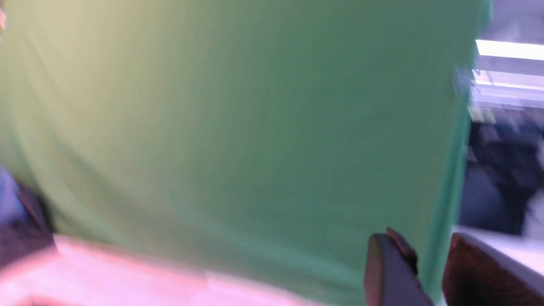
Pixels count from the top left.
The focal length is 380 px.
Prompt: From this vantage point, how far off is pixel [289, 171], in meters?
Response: 0.762 m

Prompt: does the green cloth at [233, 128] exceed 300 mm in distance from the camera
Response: yes

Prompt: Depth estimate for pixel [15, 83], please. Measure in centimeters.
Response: 100.6 cm

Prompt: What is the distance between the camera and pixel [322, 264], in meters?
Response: 0.760 m

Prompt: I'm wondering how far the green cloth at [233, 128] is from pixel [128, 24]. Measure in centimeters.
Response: 34.6 cm

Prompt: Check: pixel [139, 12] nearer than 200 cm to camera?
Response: yes

